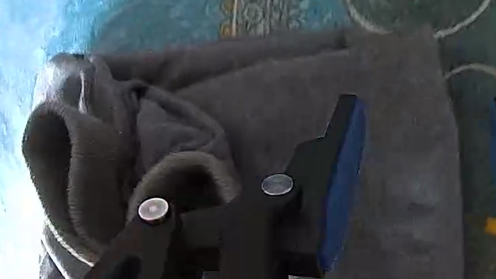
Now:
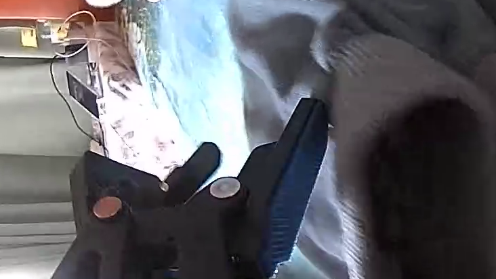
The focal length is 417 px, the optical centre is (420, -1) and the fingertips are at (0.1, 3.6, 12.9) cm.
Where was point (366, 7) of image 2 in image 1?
[145, 143]
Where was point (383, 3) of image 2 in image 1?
[159, 142]
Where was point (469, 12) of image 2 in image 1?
[221, 163]
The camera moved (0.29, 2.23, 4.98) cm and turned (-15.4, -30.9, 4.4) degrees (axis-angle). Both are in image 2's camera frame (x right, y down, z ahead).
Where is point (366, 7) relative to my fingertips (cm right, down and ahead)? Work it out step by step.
In image 1: (145, 143)
Lens distortion: too large to triangulate
Estimated depth ≈ 14.1 cm
Right of the camera = (x - centre x) * depth / focal length = (366 - 420) * 14.1 / 417 = -1.8 cm
Down from the camera = (y - centre y) * depth / focal length = (7 - (-1)) * 14.1 / 417 = 0.3 cm
From the fingertips = (right, down, depth) - fingertips = (-1.8, 0.3, 14.1) - (0.1, 3.6, 12.9) = (-1.9, -3.3, 1.2) cm
Would closing now pinch that exact spot? no
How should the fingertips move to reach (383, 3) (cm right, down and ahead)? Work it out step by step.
In image 1: (159, 142)
Lens distortion: too large to triangulate
Estimated depth ≈ 14.3 cm
Right of the camera = (x - centre x) * depth / focal length = (383 - 420) * 14.3 / 417 = -1.3 cm
Down from the camera = (y - centre y) * depth / focal length = (3 - (-1)) * 14.3 / 417 = 0.1 cm
From the fingertips = (right, down, depth) - fingertips = (-1.3, 0.1, 14.3) - (0.1, 3.6, 12.9) = (-1.4, -3.5, 1.4) cm
Would closing now pinch that exact spot? no
